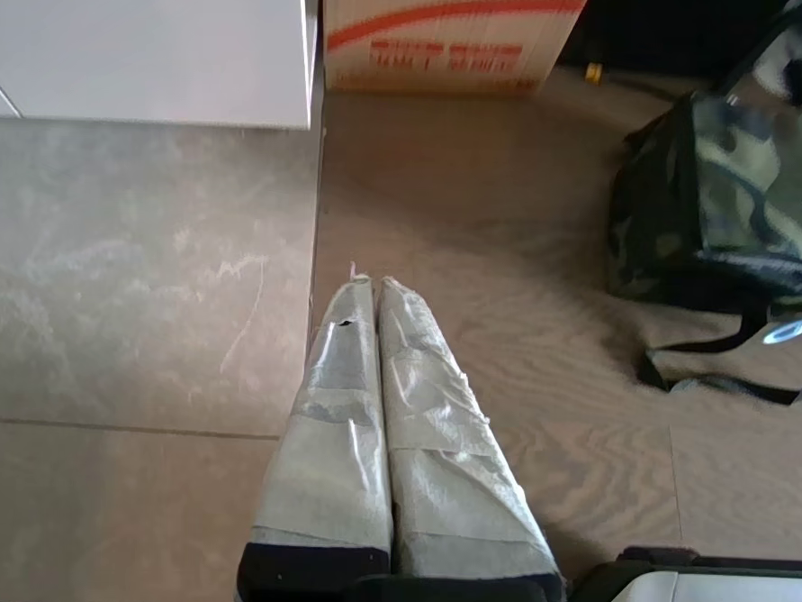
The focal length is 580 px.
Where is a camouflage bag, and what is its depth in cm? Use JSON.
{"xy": [752, 205], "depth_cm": 59.2}
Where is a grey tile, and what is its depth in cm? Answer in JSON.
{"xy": [79, 293], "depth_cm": 75.6}
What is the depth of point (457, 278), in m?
0.76
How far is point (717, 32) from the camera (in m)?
0.76
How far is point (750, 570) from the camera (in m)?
0.42
